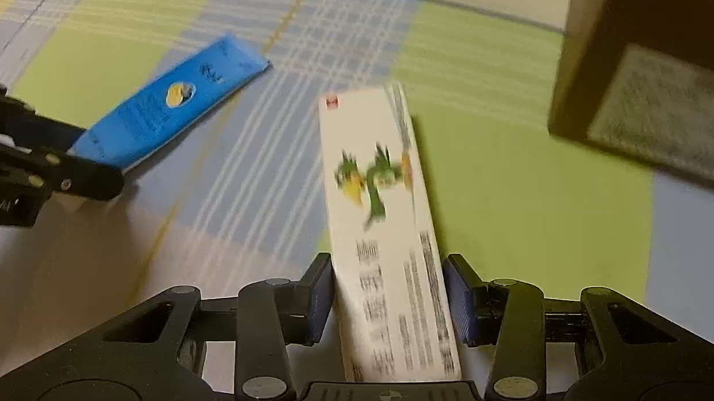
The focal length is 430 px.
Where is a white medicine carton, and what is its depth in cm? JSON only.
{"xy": [391, 301], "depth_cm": 12.8}
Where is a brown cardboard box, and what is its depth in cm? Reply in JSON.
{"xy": [688, 71], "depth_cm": 13.1}
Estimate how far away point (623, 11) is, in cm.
12.5
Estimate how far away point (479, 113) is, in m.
0.212
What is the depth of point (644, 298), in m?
0.163
